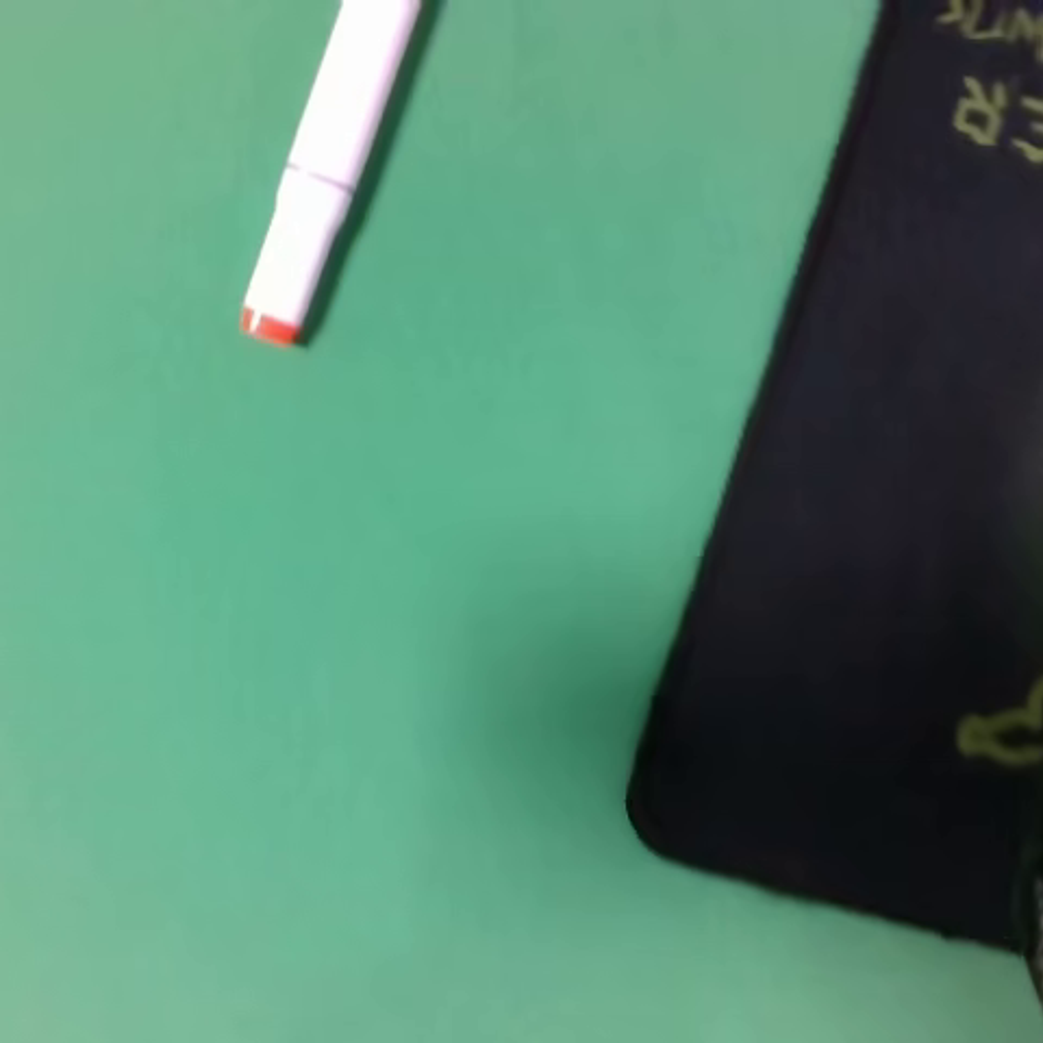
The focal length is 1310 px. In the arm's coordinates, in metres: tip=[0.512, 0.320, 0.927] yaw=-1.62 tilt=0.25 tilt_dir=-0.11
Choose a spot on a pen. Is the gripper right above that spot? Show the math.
Pen: at (333, 164)
Going straight down, the gripper lands at: (421, 534)
Offset right in the picture ≈ -0.018 m
Offset up in the picture ≈ 0.083 m
Picture right, in the arm's axes = (cos(yaw), sin(yaw)) = (cos(-1.62), sin(-1.62)) = (-0.049, -0.999)
Picture up, in the arm's axes = (-sin(yaw), cos(yaw)) = (0.999, -0.049)
Move = offset right × picture right + offset up × picture up = -0.018 × (-0.049, -0.999) + 0.083 × (0.999, -0.049) = (0.084, 0.014) m
Goal = tip + move = (0.512, 0.320) + (0.084, 0.014) = (0.596, 0.334) m
Distance to move = √(0.084² + 0.014²) = 0.085 m
Lined up (within 0.02 m)? 0.085 ≥ 0.02, so no
